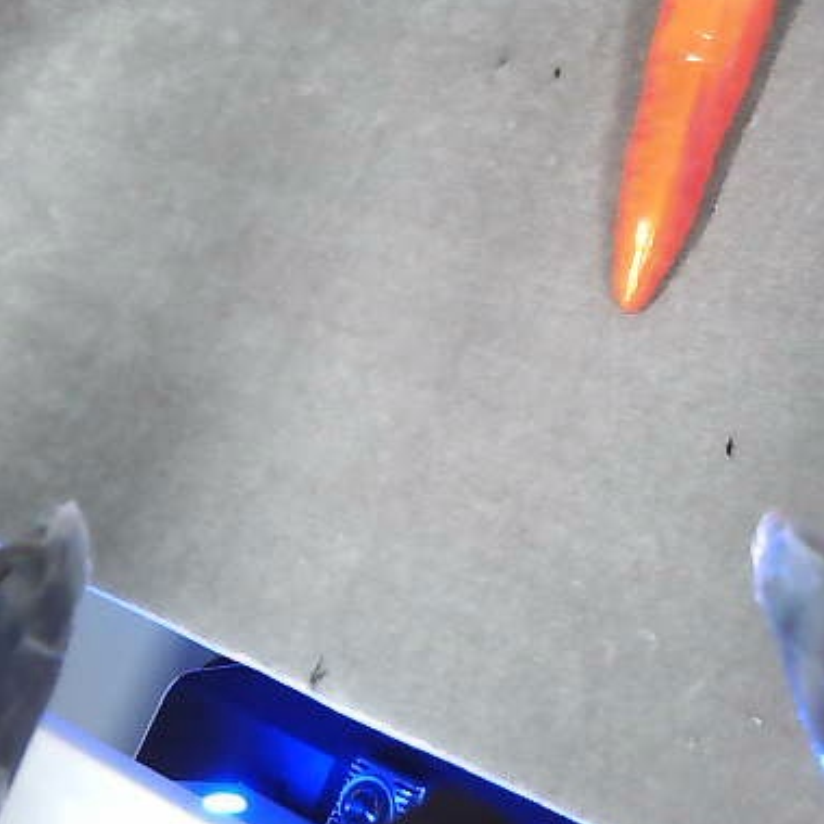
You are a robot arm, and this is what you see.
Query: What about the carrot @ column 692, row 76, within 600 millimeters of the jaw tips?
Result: Yes
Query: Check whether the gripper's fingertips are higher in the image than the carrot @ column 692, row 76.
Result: No
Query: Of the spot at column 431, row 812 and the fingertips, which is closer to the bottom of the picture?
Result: The spot at column 431, row 812
